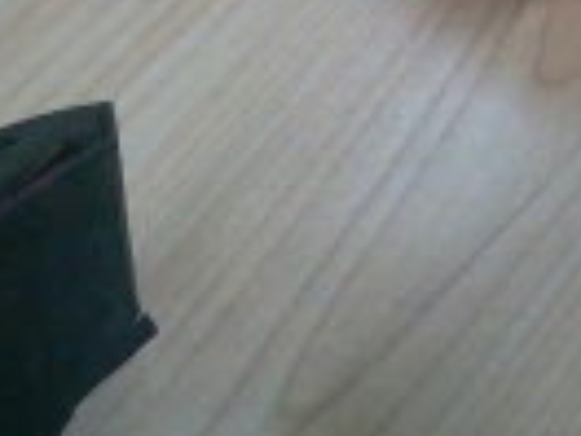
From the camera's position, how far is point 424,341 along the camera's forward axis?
122 mm

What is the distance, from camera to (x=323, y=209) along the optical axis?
13.5 centimetres

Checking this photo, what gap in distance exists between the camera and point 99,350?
0.295 ft

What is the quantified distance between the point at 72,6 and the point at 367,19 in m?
0.049

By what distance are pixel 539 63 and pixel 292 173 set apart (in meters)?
0.040

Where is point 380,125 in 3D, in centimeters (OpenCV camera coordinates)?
(1.3, -1.3, 14.0)

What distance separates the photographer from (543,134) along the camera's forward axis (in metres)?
0.132

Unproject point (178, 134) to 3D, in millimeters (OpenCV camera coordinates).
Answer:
(-16, -13, 147)

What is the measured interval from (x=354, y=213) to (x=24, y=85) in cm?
5.8

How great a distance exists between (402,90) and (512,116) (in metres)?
0.017

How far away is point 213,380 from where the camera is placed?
0.127 metres

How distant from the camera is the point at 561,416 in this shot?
0.373 feet

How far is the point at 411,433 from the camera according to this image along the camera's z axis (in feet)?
0.385

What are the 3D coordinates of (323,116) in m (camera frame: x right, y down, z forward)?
(0.005, -0.015, 0.142)

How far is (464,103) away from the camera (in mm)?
138

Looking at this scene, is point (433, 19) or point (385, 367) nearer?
point (385, 367)

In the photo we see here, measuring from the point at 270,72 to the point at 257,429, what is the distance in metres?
0.054

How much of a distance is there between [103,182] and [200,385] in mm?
45

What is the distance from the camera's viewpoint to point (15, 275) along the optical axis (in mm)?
78
